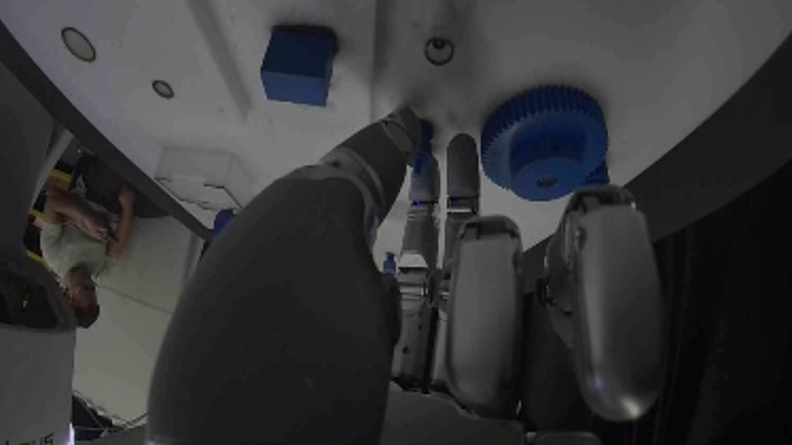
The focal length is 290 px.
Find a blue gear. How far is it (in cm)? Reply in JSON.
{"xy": [545, 143], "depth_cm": 10.9}
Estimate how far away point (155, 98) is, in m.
0.127
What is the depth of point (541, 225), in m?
0.219
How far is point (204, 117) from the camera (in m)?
0.139
